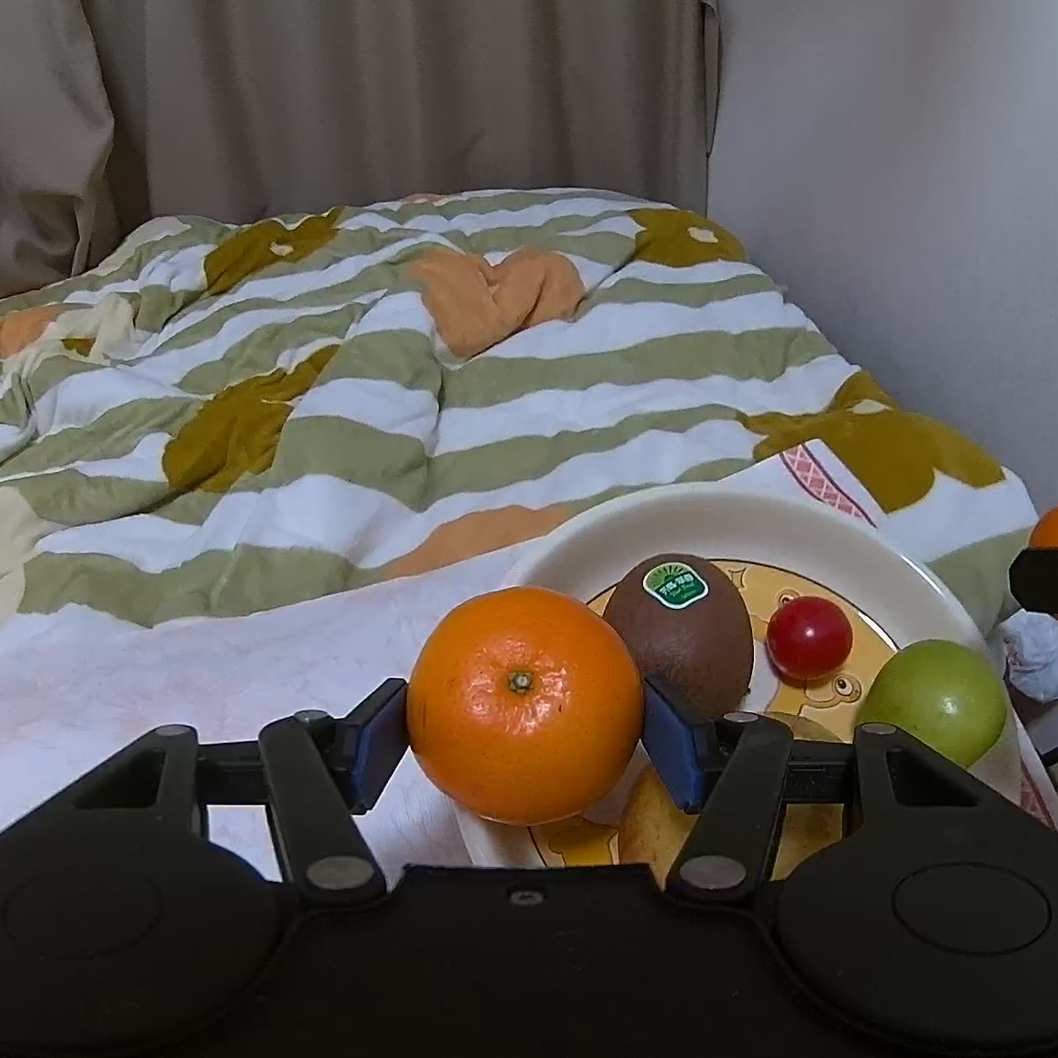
Query: From the camera's view, which of the two is not the leftmost: the green apple or the large orange at column 523, row 689?
Result: the green apple
Query: Sliding the large orange at column 523, row 689 toward the green apple? Push it right or left, as the camera sees it?
Result: right
